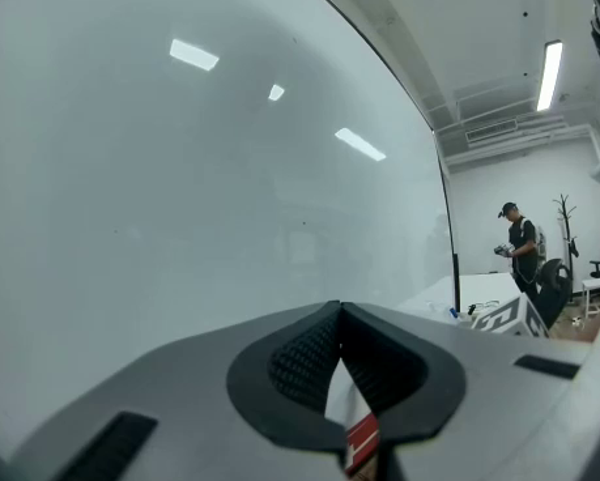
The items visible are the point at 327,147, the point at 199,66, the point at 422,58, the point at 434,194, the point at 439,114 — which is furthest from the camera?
the point at 439,114

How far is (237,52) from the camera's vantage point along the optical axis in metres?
0.15

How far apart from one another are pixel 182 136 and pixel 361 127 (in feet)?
0.90

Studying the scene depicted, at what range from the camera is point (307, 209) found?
20.8 centimetres

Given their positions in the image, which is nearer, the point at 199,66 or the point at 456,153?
the point at 199,66

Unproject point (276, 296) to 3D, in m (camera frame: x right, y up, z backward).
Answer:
(-0.021, -0.049, -0.179)

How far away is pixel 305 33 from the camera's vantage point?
20.8 centimetres

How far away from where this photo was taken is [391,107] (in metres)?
0.39

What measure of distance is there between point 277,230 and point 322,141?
130mm

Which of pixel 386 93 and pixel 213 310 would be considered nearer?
pixel 213 310

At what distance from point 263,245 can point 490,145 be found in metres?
4.49

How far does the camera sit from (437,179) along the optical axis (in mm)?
616

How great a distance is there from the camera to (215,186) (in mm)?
149

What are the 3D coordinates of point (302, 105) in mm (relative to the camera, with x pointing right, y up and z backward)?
(-2, 163, -206)

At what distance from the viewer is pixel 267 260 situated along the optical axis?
0.574ft

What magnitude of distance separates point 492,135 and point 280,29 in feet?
13.95

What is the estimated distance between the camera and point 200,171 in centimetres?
14.1

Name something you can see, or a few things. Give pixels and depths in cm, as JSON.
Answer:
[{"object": "board", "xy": [158, 158], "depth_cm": 12.2}]
